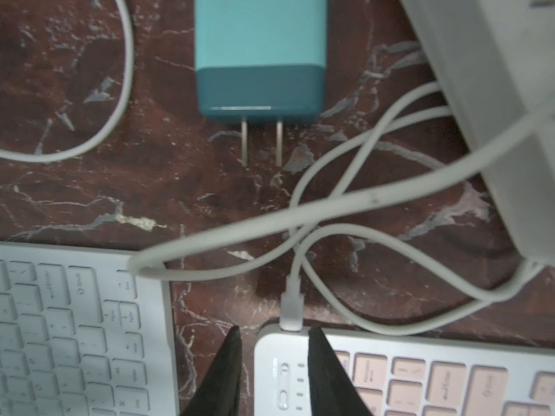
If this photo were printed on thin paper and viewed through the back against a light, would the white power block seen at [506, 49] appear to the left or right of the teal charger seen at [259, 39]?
left
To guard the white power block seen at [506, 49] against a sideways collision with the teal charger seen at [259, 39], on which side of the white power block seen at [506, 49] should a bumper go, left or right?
left
